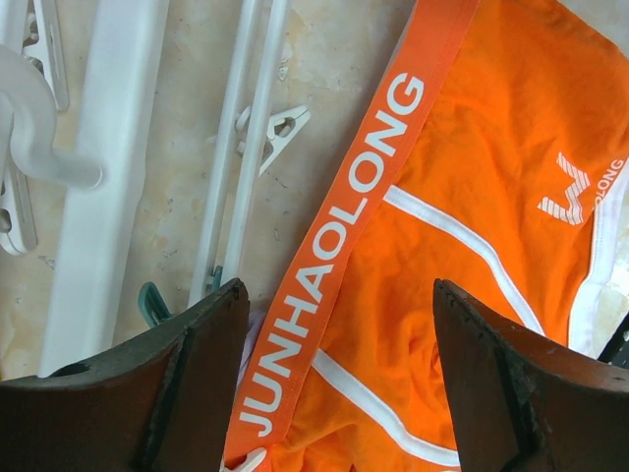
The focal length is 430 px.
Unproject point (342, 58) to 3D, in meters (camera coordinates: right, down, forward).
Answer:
(0.015, -0.095, 0.227)

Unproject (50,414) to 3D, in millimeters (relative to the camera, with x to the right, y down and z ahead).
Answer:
(-31, 21, 51)

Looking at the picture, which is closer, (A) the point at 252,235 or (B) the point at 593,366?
(B) the point at 593,366

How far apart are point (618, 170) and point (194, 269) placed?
0.806 ft

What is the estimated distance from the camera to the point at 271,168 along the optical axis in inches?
9.10

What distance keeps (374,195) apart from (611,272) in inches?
6.85

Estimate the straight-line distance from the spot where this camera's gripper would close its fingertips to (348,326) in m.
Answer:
0.08

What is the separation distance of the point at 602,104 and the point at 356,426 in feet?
0.71

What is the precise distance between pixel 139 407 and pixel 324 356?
5.93 inches

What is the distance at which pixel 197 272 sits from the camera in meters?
0.23

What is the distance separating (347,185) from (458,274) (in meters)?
0.08

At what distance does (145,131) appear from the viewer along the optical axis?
194 millimetres

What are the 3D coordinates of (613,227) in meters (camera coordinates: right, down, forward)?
(0.190, -0.005, 0.256)

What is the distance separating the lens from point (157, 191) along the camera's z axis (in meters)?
0.23

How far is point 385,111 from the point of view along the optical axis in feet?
0.67

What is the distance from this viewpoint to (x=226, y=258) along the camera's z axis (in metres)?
0.23

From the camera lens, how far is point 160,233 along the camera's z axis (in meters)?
0.23

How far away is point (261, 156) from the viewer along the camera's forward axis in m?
0.23

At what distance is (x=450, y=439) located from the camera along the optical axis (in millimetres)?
235

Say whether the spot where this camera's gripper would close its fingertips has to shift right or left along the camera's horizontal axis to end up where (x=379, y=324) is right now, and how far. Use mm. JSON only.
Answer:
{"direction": "right", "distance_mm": 26}

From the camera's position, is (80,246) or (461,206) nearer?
(80,246)

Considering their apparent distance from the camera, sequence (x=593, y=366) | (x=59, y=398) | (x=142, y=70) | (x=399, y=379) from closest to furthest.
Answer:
(x=59, y=398) → (x=593, y=366) → (x=142, y=70) → (x=399, y=379)

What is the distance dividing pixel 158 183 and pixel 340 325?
12.0cm

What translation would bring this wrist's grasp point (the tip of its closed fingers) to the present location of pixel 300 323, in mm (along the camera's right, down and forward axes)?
(-16, 23, 61)

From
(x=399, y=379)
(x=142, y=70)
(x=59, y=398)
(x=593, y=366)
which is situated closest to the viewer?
(x=59, y=398)

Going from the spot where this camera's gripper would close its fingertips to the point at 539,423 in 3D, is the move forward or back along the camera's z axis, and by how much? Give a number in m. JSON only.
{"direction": "back", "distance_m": 0.081}

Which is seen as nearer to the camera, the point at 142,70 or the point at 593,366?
the point at 593,366
